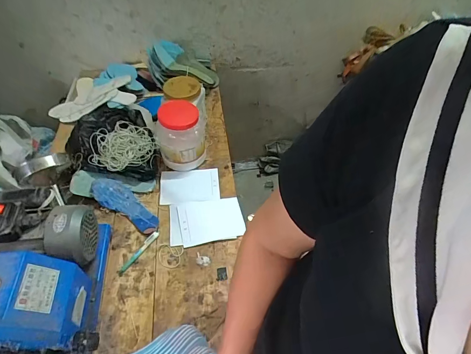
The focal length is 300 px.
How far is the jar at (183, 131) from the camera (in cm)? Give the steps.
Opposite edges: (180, 99), (180, 171)
Real size across the view ≈ 22.1 cm
Apparent size = 171 − 99 = 72 px
Distance = focal length × real size ÷ apparent size = 300 × 22.1 ÷ 72 = 92.1 cm
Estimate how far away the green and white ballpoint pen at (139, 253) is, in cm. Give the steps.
Opposite edges: (158, 231), (118, 273)
Real size across the view ≈ 15.1 cm
Apparent size = √((158 − 118)² + (273 − 231)²) = 58 px
Distance = focal length × real size ÷ apparent size = 300 × 15.1 ÷ 58 = 78.1 cm
